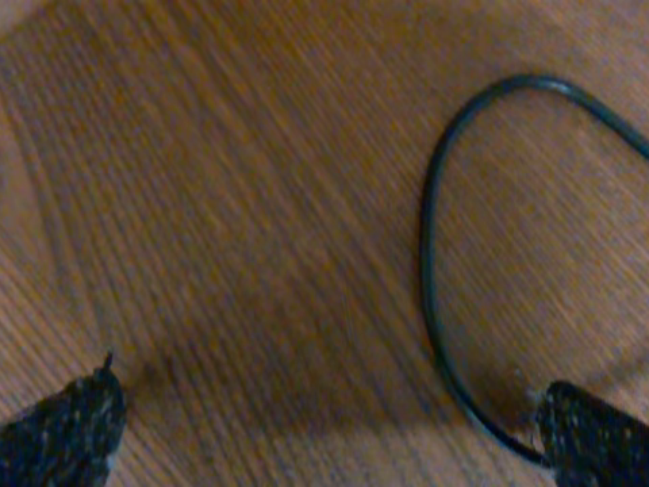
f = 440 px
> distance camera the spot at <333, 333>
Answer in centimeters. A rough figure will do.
It's about 11 centimeters away.
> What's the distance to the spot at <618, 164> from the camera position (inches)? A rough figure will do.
Somewhere near 4 inches.
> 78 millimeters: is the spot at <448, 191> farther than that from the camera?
yep
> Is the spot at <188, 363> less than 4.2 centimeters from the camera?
nope
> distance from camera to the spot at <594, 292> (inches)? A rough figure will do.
That's 4 inches.
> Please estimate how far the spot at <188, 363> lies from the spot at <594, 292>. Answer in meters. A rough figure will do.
Approximately 0.10 meters.
